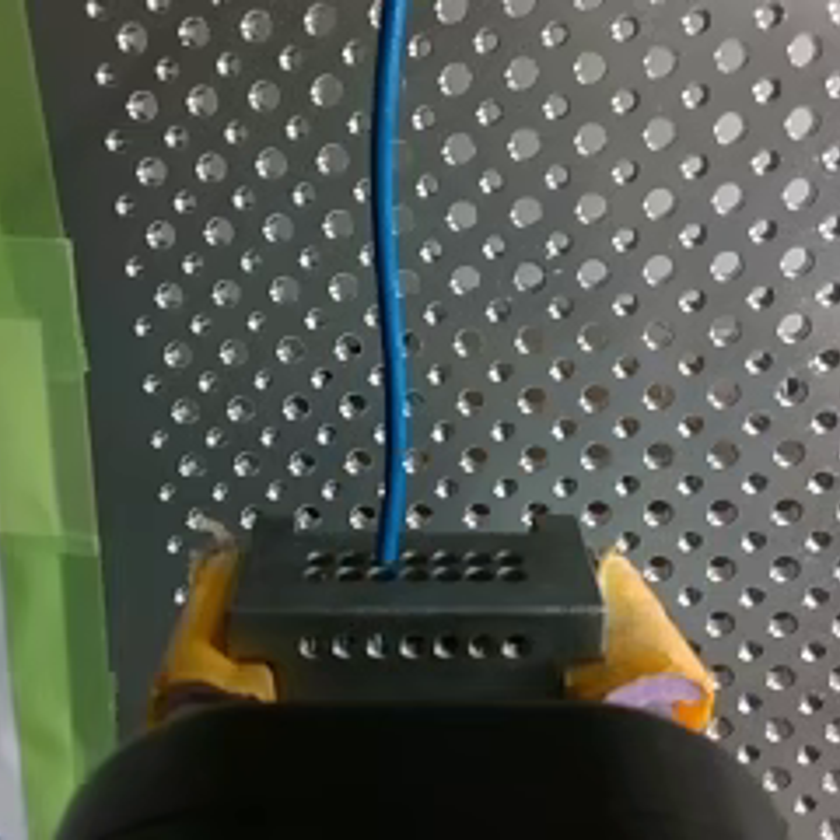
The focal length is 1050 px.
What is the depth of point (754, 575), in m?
0.352
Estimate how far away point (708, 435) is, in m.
0.340
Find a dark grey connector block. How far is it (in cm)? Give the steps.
Location: (418, 586)
Opposite edges: (232, 607), (600, 607)
Size in the image = 600 - 232 = 368 px
True size ≈ 4.1 cm
Depth = focal length * true size / size in the image = 1050 * 4.1 / 368 = 11.7 cm
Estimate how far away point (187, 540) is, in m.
0.380
